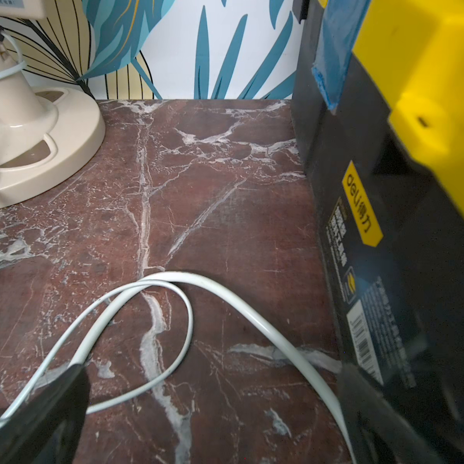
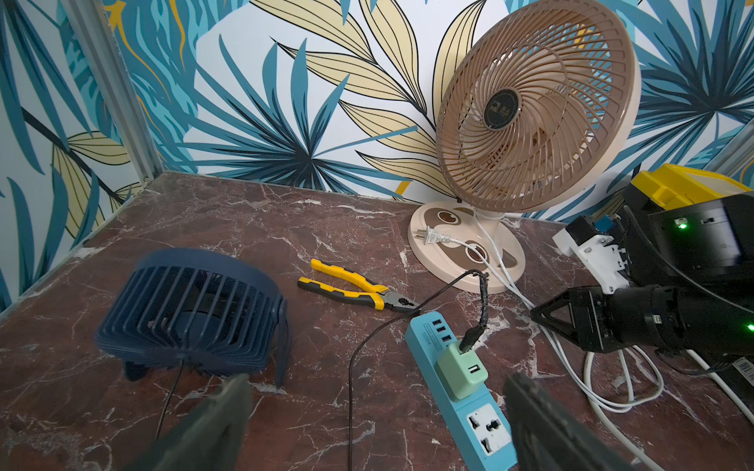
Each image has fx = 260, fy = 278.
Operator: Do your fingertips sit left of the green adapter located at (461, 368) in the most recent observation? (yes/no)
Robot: Yes.
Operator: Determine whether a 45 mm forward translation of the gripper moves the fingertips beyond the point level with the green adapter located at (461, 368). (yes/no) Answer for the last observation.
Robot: No.
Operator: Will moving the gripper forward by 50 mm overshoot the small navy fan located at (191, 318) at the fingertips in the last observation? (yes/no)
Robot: No.
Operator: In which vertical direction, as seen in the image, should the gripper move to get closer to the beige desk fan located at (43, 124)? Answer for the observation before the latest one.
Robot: Up.
